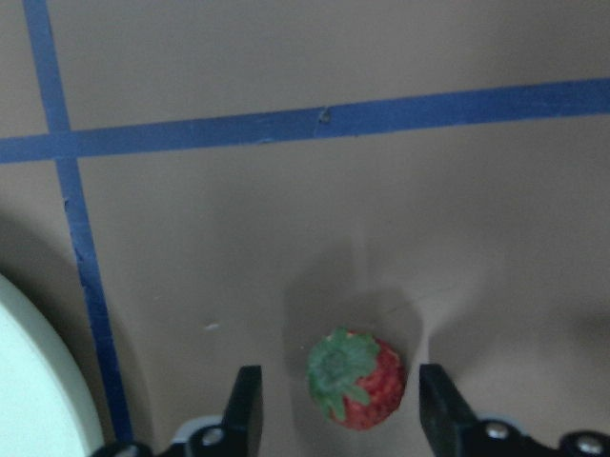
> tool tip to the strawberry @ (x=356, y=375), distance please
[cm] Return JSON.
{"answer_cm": 3}
